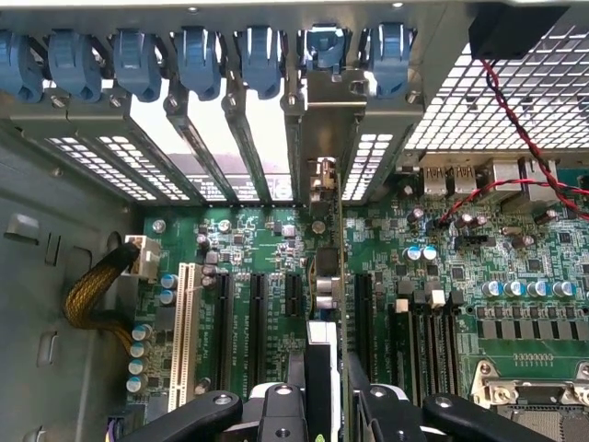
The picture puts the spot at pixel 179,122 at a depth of 12.9 cm.
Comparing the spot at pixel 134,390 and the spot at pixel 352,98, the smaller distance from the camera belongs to the spot at pixel 352,98.
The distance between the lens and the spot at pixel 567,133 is 17.9 cm.
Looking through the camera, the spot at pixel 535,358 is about 20.3 cm away.
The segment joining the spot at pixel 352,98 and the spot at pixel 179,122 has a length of 6.1 cm.
